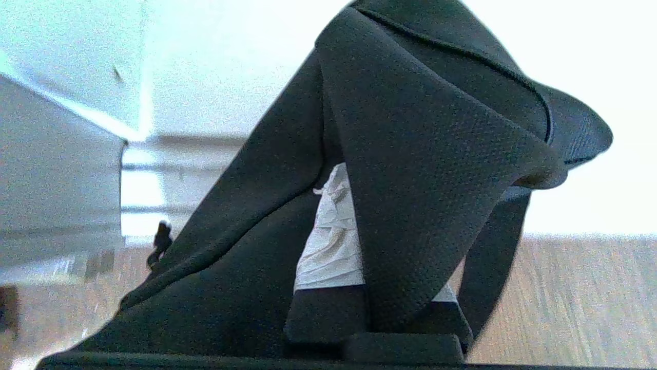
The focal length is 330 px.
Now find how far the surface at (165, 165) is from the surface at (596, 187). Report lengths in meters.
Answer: 0.507 metres
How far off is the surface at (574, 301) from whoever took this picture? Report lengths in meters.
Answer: About 0.478 metres from the camera.
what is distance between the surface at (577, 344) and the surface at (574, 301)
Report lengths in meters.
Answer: Around 0.058 metres, point to point.
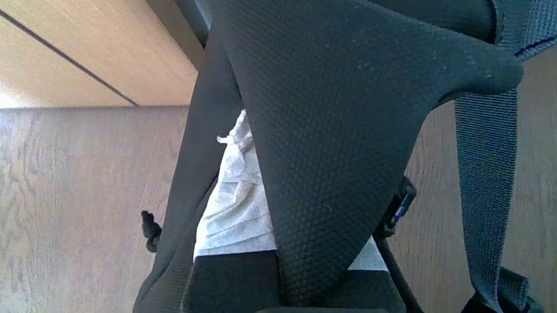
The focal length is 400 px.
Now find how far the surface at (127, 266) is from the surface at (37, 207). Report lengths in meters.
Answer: 0.202 metres
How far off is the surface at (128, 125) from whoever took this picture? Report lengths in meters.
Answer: About 0.682 metres from the camera.
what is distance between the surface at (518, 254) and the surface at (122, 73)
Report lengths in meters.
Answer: Around 0.626 metres, point to point.
